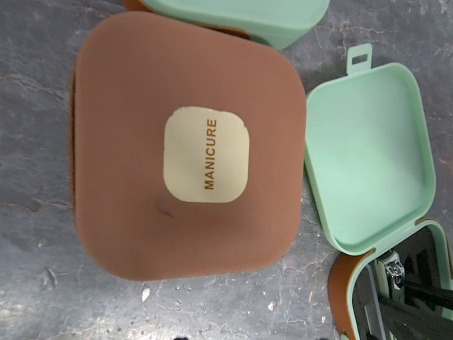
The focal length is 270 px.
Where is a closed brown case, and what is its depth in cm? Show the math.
Position in the image: (186, 169)
Edge pixels: (72, 144), (303, 150)
Span in the image = √((303 − 72)² + (150 − 144)²) = 231 px
Actual span ≈ 10.5 cm
Depth = focal length × actual span / span in the image = 270 × 10.5 / 231 = 12.3 cm
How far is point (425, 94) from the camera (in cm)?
21.9
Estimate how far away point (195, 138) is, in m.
0.120
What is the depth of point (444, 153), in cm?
23.6
